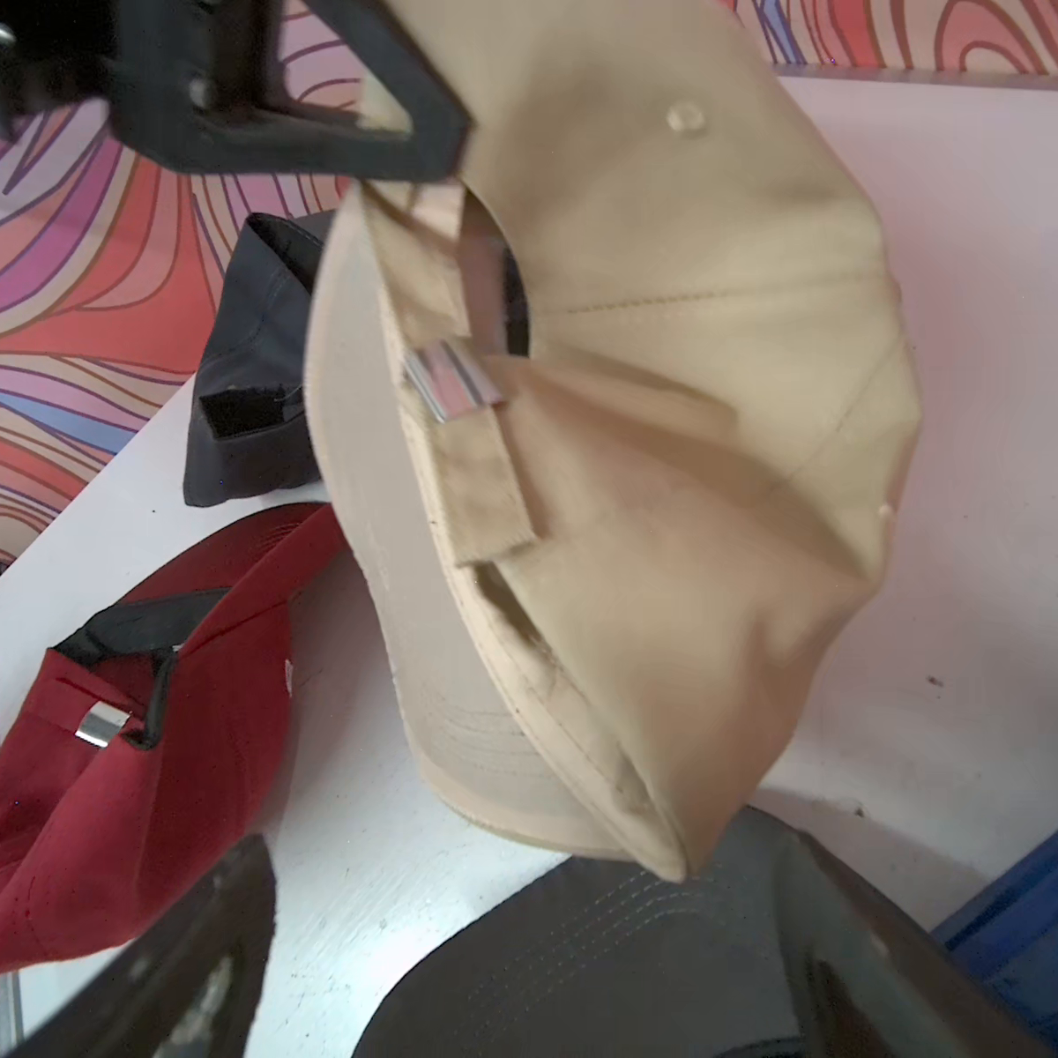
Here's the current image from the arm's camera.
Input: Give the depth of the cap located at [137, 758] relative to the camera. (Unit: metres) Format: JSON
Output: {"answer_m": 0.196}
